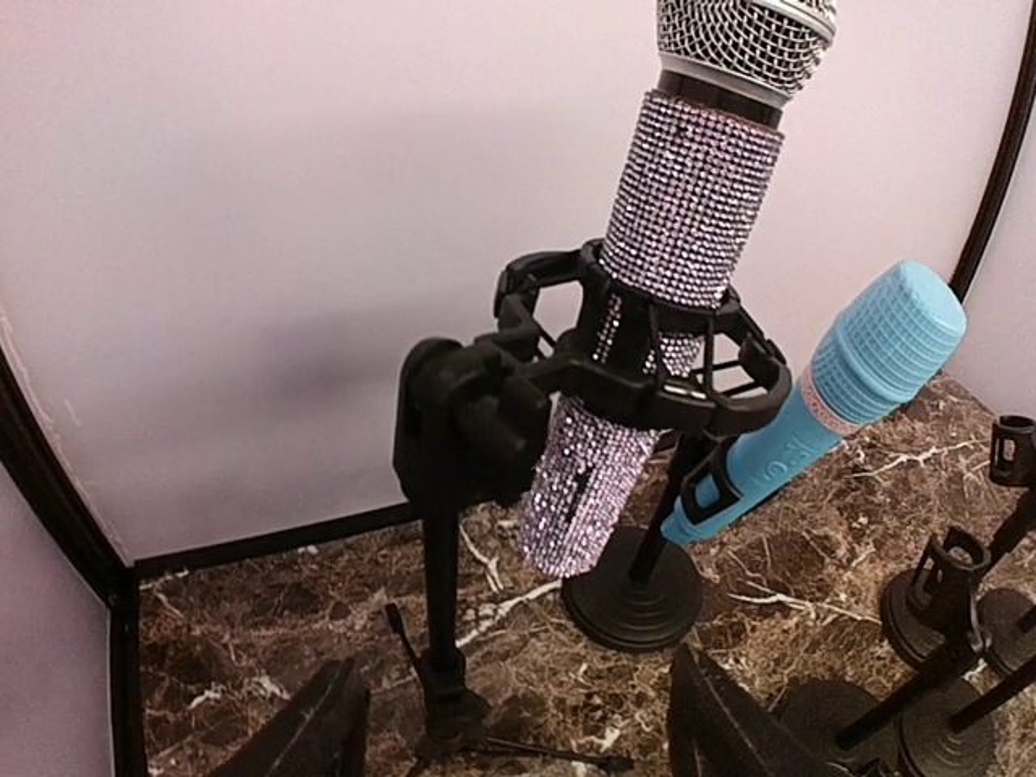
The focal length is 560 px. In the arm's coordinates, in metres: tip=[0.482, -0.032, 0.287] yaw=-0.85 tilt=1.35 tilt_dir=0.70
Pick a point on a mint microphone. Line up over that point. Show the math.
Mint microphone: at (894, 339)
Spot straight below the gripper: below the image
Offset right in the image ≈ 0.132 m
Offset up in the image ≈ 0.097 m
Image right, in the arm's axes = (cos(yaw), sin(yaw)) = (cos(-0.85), sin(-0.85)) = (0.660, -0.751)
Image up, in the arm's axes = (-sin(yaw), cos(yaw)) = (0.751, 0.660)
Move = offset right × image right + offset up × image up = 0.132 × (0.660, -0.751) + 0.097 × (0.751, 0.660) = (0.160, -0.035) m
New position = tip + move = (0.482, -0.032) + (0.160, -0.035) = (0.642, -0.067) m
Distance to move = √(0.160² + (-0.035)²) = 0.164 m
Lined up to begin with (within 0.02 m)? 0.164 ≥ 0.02, so no
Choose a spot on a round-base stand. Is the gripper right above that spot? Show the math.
Round-base stand: at (627, 615)
Spot straight below the gripper: below the image
Offset right in the image ≈ 0.101 m
Offset up in the image ≈ 0.163 m
Image right, in the arm's axes = (cos(yaw), sin(yaw)) = (cos(-0.85), sin(-0.85)) = (0.660, -0.751)
Image up, in the arm's axes = (-sin(yaw), cos(yaw)) = (0.751, 0.660)
Move = offset right × image right + offset up × image up = 0.101 × (0.660, -0.751) + 0.163 × (0.751, 0.660) = (0.189, 0.032) m
New position = tip + move = (0.482, -0.032) + (0.189, 0.032) = (0.671, 0.000) m
Distance to move = √(0.189² + 0.032²) = 0.192 m
Lined up (within 0.02 m)? 0.192 ≥ 0.02, so no
